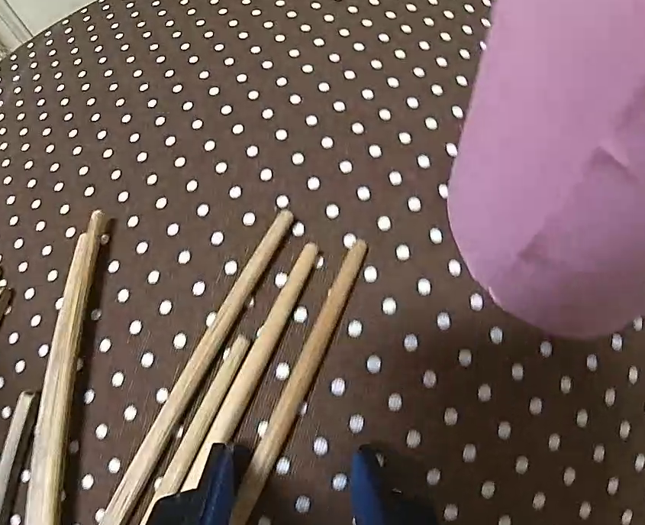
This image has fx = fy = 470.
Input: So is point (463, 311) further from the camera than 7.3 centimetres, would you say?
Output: Yes
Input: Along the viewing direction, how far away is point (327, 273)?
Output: Around 14.8 centimetres
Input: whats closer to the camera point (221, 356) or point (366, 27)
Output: Point (221, 356)
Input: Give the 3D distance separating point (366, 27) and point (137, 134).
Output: Around 10.6 centimetres
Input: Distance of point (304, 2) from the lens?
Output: Around 19.9 centimetres
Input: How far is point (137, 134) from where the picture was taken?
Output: Around 17.7 centimetres
